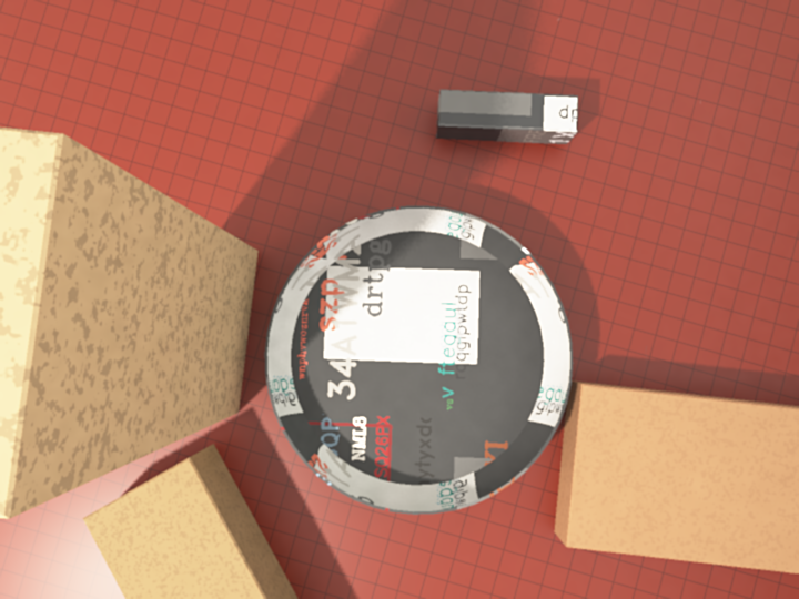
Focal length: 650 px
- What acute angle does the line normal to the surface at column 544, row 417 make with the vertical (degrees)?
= 69
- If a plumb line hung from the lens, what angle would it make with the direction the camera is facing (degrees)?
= 3
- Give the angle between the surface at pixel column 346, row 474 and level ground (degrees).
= 64
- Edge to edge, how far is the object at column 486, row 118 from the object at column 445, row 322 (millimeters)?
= 39
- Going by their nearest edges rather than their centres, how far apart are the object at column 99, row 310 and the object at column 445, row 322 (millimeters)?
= 14
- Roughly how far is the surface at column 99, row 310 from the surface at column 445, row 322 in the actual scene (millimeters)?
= 185
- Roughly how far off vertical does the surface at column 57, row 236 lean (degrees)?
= 0
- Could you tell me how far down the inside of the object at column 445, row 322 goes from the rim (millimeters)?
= 22
